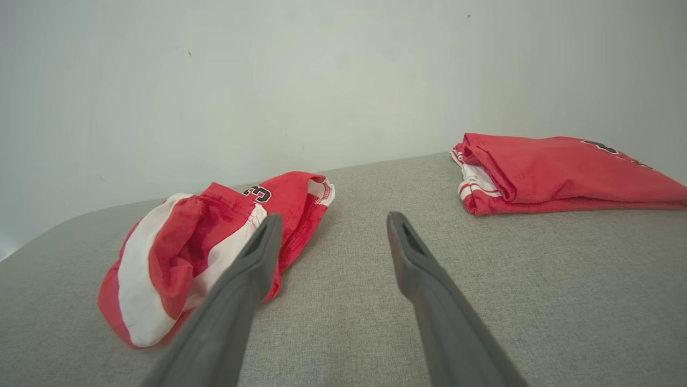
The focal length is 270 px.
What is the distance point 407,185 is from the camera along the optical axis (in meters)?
0.35

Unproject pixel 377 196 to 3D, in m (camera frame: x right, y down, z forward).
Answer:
(0.045, -0.022, 0.342)

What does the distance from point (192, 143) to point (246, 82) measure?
210mm

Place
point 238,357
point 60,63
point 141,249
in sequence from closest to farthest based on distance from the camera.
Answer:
point 238,357
point 141,249
point 60,63

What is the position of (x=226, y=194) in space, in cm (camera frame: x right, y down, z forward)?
(-11.8, -1.9, 26.7)

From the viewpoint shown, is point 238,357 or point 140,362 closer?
point 238,357

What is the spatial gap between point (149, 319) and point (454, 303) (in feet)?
0.71

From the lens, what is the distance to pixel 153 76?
0.58 metres

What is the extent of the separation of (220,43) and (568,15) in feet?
2.26

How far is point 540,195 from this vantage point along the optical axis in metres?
0.25

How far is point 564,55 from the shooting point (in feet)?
1.66

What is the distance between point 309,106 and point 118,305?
51.3 centimetres

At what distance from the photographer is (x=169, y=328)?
0.636 ft

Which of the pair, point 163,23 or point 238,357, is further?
point 163,23

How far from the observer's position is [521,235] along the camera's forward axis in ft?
0.79

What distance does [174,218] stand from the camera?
22.6cm

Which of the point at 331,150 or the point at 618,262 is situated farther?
the point at 331,150

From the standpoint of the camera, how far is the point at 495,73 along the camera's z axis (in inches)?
20.99

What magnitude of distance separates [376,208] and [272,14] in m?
0.47

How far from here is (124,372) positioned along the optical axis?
0.20 m

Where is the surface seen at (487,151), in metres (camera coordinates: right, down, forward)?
(0.178, -0.076, 0.321)

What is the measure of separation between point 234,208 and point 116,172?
0.68 m

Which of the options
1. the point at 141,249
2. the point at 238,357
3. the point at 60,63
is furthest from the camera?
the point at 60,63
